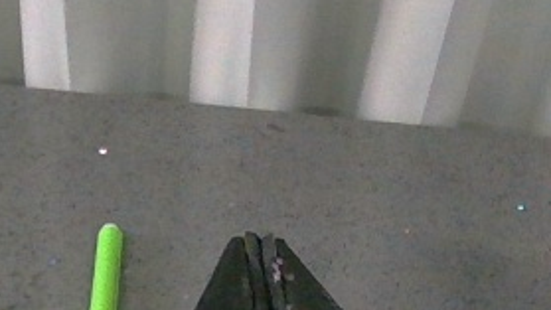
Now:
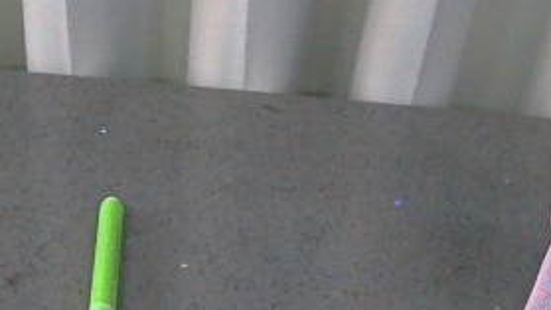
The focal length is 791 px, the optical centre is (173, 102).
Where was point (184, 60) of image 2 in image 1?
[186, 75]
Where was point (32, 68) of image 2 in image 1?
[30, 83]
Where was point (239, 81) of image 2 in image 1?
[243, 99]
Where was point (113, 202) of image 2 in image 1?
[112, 228]
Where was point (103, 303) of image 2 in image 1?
out of view
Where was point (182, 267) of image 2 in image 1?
[183, 299]
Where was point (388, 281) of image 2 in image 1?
out of view
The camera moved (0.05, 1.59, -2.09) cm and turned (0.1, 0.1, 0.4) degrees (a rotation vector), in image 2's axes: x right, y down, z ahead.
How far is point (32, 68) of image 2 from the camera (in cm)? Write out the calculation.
Match in image 1: (30, 83)
Lens distortion: small
Corrected for the turn = (30, 83) rotated by (-0.1, -0.1, -0.4) degrees = (28, 85)
Shift in y = 85 - 68 = 17 px
Pixels from centre = 85 - 102 = -17 px
Depth = (focal length * move down - pixels from centre * move ahead) / shift = (791 * 1.59 - (-17) * (-2.09)) / 17 = (1257.69 - 35.53) / 17 = 1222.16 / 17 = 71.9 cm
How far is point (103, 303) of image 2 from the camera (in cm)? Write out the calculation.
Match in image 1: out of view, so can't triangulate
Depth by eye ≈ 45.6 cm
